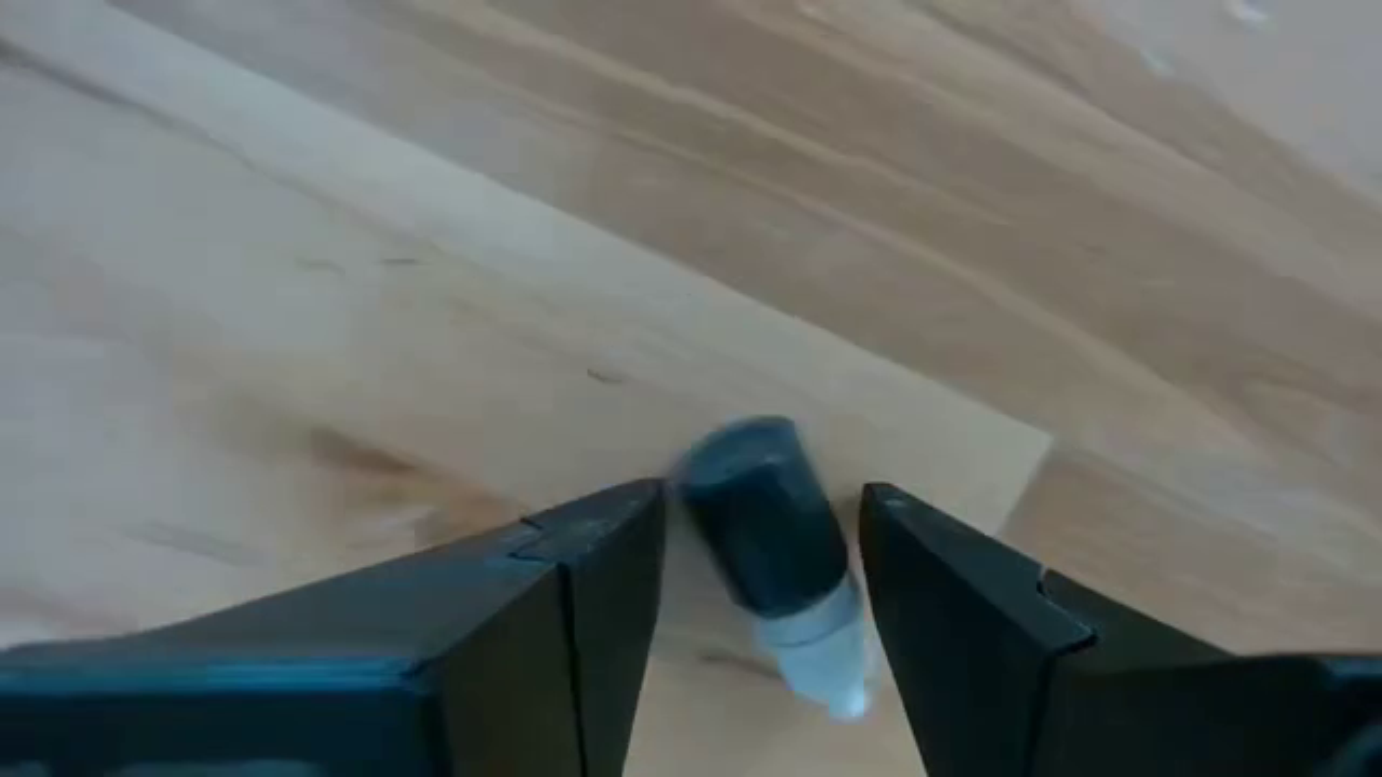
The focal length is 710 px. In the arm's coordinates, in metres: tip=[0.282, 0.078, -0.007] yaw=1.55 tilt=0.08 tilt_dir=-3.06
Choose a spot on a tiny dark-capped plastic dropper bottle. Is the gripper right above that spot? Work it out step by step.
Tiny dark-capped plastic dropper bottle: pixel (774, 557)
Spot straight below the gripper: (770, 511)
Gap right in the image ≈ 0.001 m
Gap up in the image ≈ -0.008 m
Image right, in the arm's axes = (cos(yaw), sin(yaw)) = (cos(1.55), sin(1.55)) = (0.021, 1.000)
Image up, in the arm's axes = (-sin(yaw), cos(yaw)) = (-1.000, 0.021)
Move = gap right × image right + gap up × image up = 0.001 × (0.021, 1.000) + (-0.008) × (-1.000, 0.021) = (0.008, 0.001) m
Goal = tip + move = (0.282, 0.078) + (0.008, 0.001) = (0.290, 0.079) m
Length of the move = √(0.008² + 0.001²) = 0.008 m
Lined up (within 0.02 m)? 0.008 < 0.02, so yes
